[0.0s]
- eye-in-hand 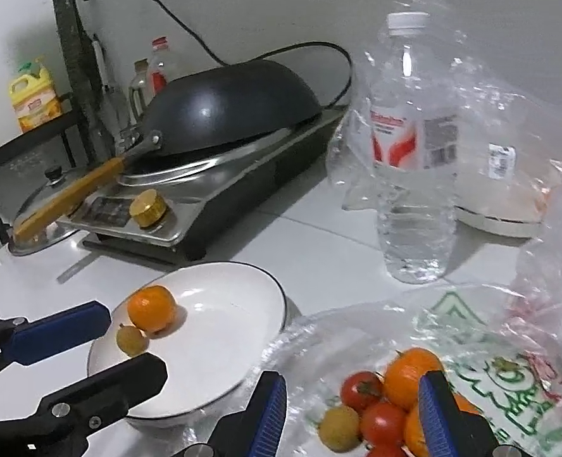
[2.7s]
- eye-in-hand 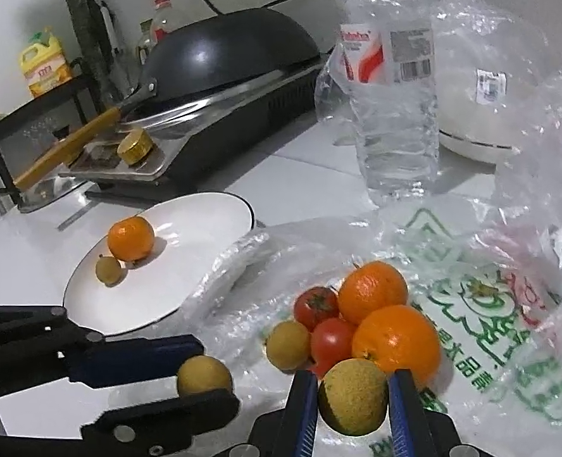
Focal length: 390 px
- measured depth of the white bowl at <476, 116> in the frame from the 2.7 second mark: 12.4 in
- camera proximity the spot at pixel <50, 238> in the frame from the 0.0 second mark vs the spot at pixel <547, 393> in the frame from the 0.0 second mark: The spot at pixel <547, 393> in the frame from the 0.0 second mark
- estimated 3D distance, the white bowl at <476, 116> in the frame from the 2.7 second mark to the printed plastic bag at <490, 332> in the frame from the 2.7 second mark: 8.4 in
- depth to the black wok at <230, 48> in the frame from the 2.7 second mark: 19.7 in
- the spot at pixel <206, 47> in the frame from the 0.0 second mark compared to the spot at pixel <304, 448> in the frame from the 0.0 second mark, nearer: The spot at pixel <304, 448> in the frame from the 0.0 second mark
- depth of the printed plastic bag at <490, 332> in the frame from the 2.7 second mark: 7.5 in
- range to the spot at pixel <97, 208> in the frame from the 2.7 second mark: 21.0 in
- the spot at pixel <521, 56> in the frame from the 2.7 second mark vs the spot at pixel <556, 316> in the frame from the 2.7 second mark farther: The spot at pixel <521, 56> in the frame from the 2.7 second mark
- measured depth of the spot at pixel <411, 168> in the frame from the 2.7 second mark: 11.7 in
